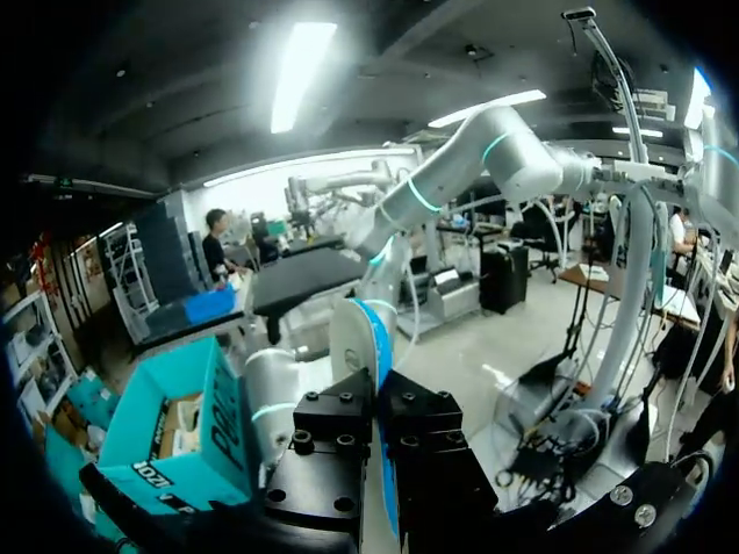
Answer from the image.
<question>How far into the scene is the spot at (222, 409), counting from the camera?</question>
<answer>385 mm</answer>
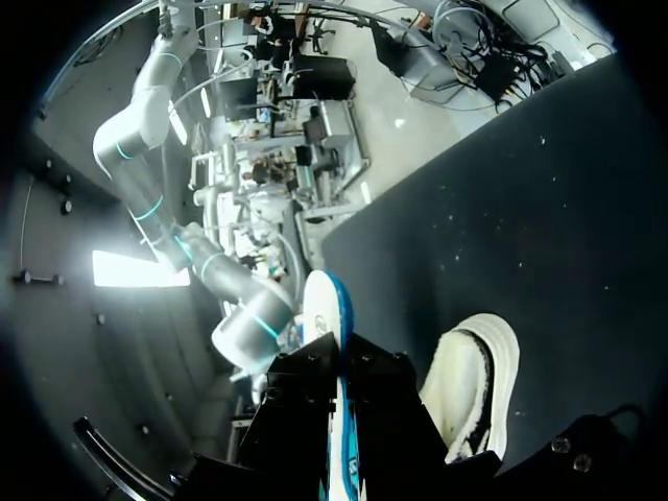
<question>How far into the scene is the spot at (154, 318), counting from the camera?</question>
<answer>2394 mm</answer>
